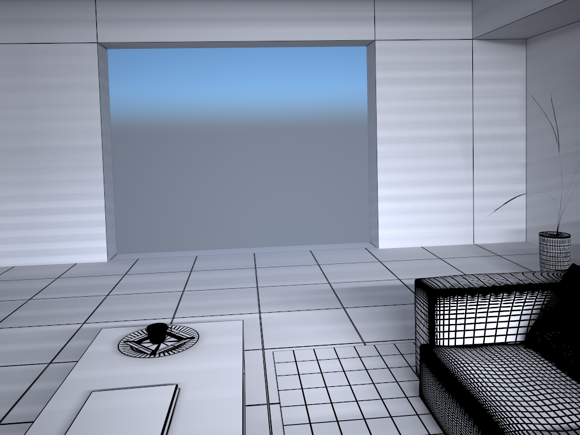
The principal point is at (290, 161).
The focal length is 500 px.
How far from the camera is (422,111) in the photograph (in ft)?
17.5

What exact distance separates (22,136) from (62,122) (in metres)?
0.40

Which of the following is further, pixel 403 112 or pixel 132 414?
pixel 403 112

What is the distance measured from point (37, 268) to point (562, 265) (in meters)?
4.69

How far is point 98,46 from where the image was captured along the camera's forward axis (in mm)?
5022

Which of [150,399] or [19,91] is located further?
[19,91]

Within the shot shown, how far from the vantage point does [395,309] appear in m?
3.53

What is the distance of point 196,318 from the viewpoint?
3.46 meters

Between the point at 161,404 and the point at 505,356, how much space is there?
4.65 ft

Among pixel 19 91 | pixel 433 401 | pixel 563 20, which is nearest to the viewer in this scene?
pixel 433 401

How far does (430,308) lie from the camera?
7.30 feet

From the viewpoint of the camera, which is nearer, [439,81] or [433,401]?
[433,401]

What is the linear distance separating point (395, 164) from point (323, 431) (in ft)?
11.7

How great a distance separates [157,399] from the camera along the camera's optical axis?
63.7 inches

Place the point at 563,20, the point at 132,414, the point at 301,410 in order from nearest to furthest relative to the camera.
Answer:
1. the point at 132,414
2. the point at 301,410
3. the point at 563,20

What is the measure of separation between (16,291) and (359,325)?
2.90 meters

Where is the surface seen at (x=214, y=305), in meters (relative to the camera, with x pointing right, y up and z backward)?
(-0.56, -1.07, -3.73)

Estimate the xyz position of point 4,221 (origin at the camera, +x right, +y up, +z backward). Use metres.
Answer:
(-2.86, -0.59, -5.00)

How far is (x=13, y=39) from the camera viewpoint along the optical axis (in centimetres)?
492

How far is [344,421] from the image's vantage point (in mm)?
2173

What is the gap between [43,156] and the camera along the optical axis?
5.01 metres

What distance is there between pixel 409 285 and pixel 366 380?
1.67 meters

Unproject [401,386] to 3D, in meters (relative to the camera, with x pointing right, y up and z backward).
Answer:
(0.55, -1.11, -2.47)
